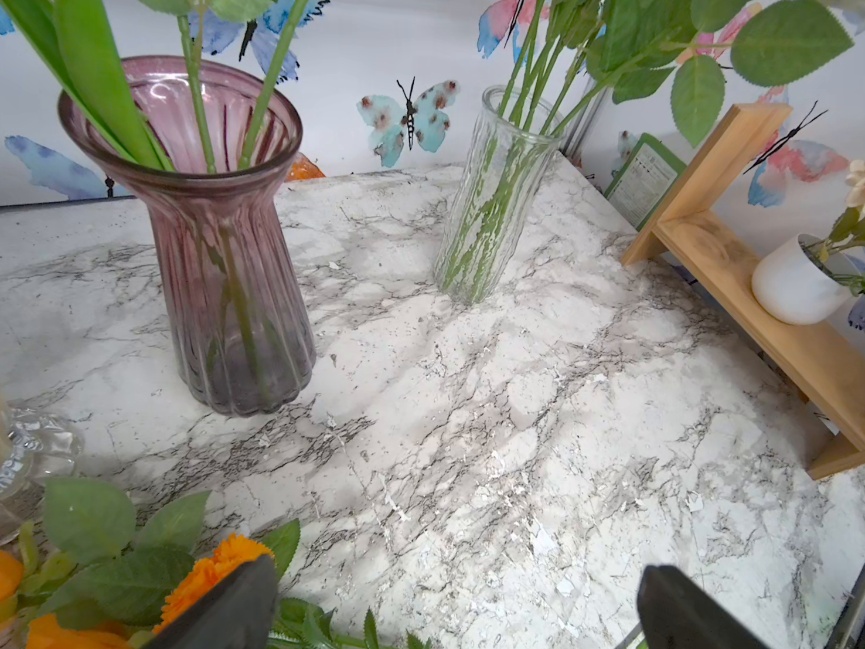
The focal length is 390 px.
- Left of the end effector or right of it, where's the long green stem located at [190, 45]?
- The lateral correction needed for the long green stem located at [190, 45] is to the left.
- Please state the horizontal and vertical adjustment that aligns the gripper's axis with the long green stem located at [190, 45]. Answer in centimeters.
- To line the gripper up with the long green stem located at [190, 45] in its own frame, it should move 12.9 centimeters left and 12.9 centimeters up.
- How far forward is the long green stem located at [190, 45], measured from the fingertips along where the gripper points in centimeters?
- Ignoring sideways offset, the long green stem located at [190, 45] is ahead of the fingertips along the gripper's axis by 17.3 centimeters.
